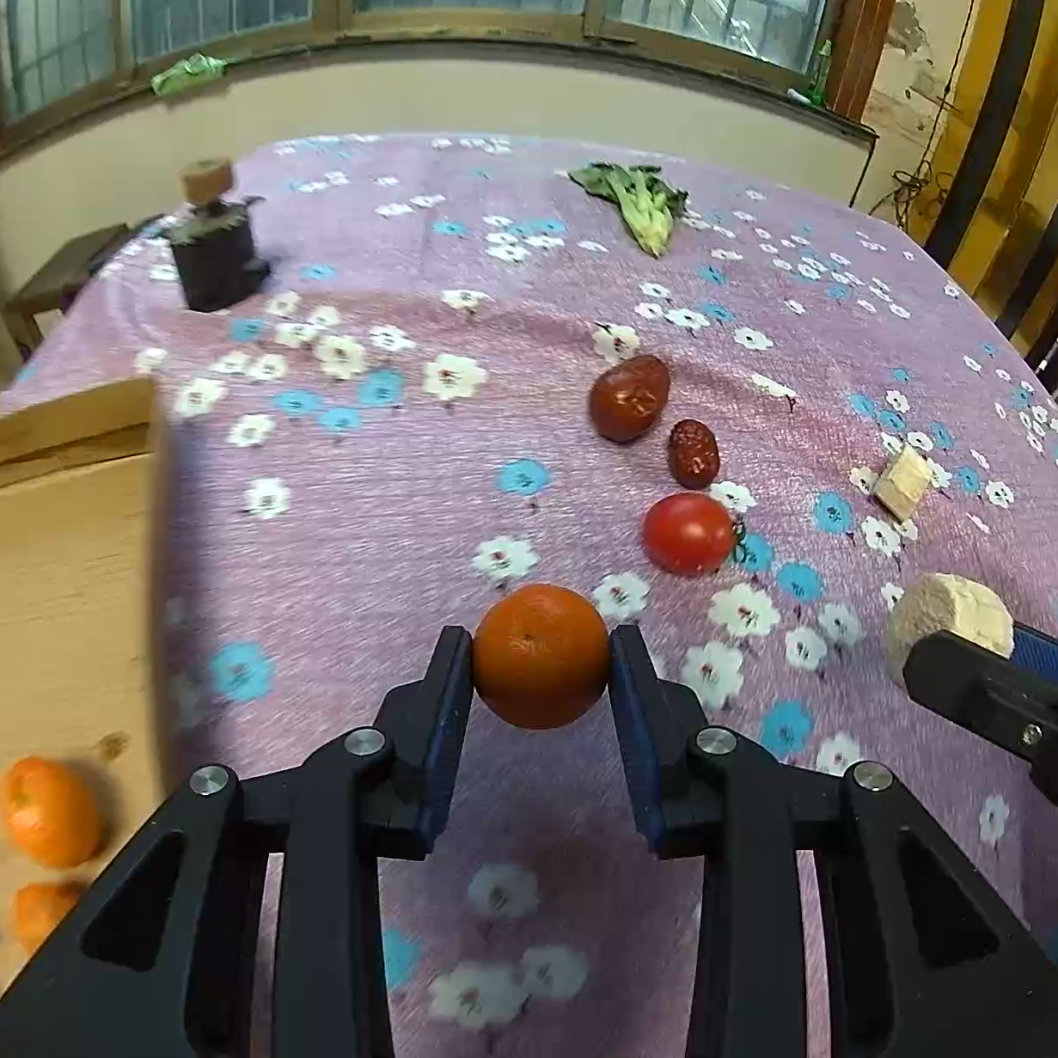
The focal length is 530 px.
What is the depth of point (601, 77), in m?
0.915
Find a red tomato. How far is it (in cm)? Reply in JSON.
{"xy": [688, 532], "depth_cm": 18.0}
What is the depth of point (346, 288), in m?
0.290
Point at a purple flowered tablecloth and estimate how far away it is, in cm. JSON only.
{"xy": [393, 491], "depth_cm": 20.3}
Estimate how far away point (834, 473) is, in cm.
23.8
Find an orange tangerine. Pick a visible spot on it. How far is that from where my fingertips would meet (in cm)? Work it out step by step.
Where the fingertips would meet: at (537, 643), depth ≈ 13.1 cm
Orange tangerine: at (541, 654), depth ≈ 11.1 cm
Forward = object depth - fingertip depth = 11.1 - 13.1 = -2.0 cm
Right of the fingertips ≈ 0.1 cm
Down from the fingertips ≈ -0.3 cm
Straight-line distance = sqrt(forward^2 + right^2 + down^2) = sqrt((-2.0)^2 + 0.1^2 + (-0.3)^2) = 2.0 cm
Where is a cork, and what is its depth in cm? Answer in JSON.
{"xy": [208, 181], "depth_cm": 22.3}
